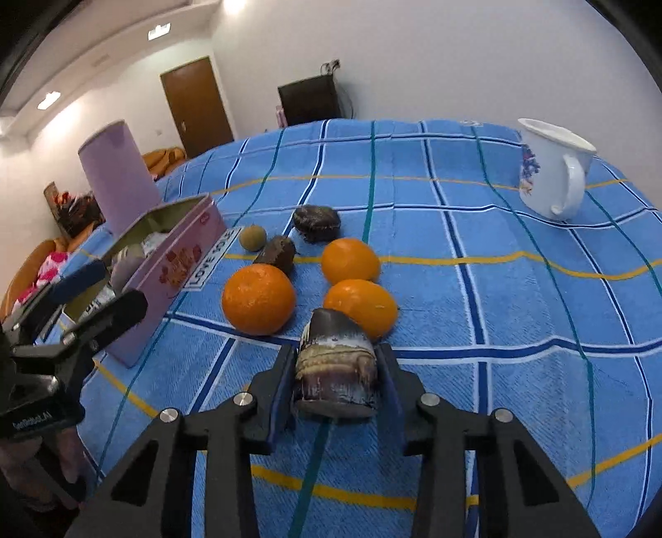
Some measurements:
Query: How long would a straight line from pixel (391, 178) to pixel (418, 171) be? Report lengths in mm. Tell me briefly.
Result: Close to 42 mm.
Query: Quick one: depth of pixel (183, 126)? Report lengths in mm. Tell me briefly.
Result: Somewhere near 2975 mm.
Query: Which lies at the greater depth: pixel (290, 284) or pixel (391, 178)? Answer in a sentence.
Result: The farther one is pixel (391, 178).
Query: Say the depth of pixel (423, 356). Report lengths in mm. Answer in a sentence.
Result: The camera is 128 mm from pixel (423, 356).
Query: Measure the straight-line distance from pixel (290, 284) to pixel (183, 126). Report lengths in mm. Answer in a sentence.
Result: My estimate is 4497 mm.
